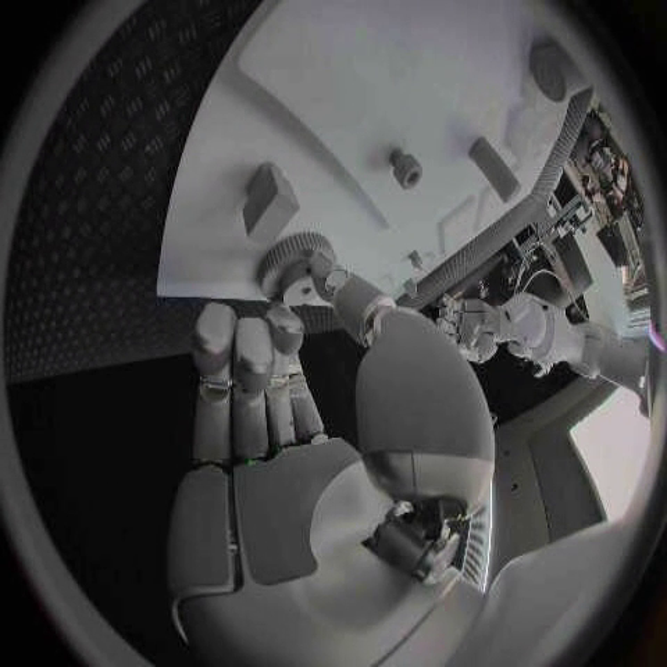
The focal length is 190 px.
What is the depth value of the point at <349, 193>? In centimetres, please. 10.5 centimetres.
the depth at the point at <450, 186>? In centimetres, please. 11.5 centimetres.
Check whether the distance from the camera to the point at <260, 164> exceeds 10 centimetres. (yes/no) No.
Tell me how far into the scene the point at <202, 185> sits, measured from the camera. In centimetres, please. 6.1 centimetres.
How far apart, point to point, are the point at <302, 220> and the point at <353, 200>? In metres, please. 0.036 metres.
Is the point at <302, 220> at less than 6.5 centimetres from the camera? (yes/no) No.
